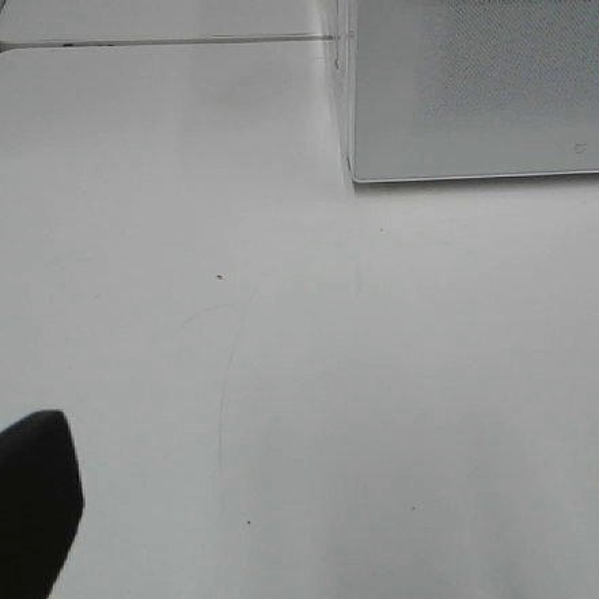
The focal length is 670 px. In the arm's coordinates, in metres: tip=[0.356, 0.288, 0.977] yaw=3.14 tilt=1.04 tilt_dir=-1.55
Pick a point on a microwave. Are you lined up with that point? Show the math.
Microwave: at (552, 95)
Where the gripper would land if lowered vertically: below the image
Offset right in the image ≈ 0.148 m
Offset up in the image ≈ 0.366 m
Image right, in the arm's axes = (cos(yaw), sin(yaw)) = (cos(3.14), sin(3.14)) = (-1.000, 0.002)
Image up, in the arm's axes = (-sin(yaw), cos(yaw)) = (-0.002, -1.000)
Move = offset right × image right + offset up × image up = 0.148 × (-1.000, 0.002) + 0.366 × (-0.002, -1.000) = (-0.149, -0.366) m
Target = tip + move = (0.356, 0.288) + (-0.149, -0.366) = (0.207, -0.078) m
Distance to move = √((-0.149)² + (-0.366)²) = 0.395 m
Lined up (within 0.02 m)? 0.395 ≥ 0.02, so no
